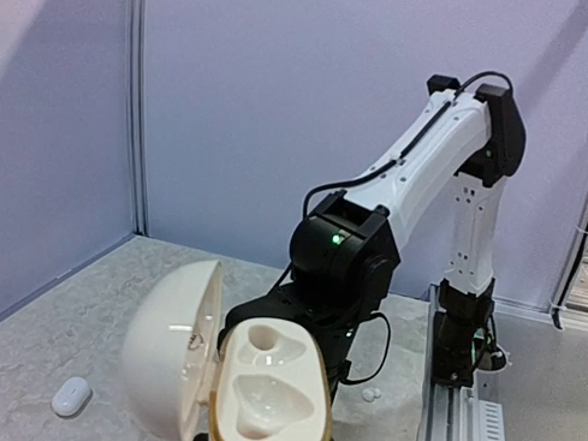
- Distance from camera: which is greater, the surface at (512, 202) or the surface at (27, 27)?
[a] the surface at (512, 202)
[b] the surface at (27, 27)
- [a] the surface at (512, 202)
- Distance from camera: which is greater, the surface at (122, 239) or the surface at (425, 83)?
[a] the surface at (425, 83)
[b] the surface at (122, 239)
- [b] the surface at (122, 239)
- depth from camera for the surface at (426, 337)
[a] 54.4in
[b] 26.8in
[c] 223.7in
[d] 110.3in
- [b] 26.8in
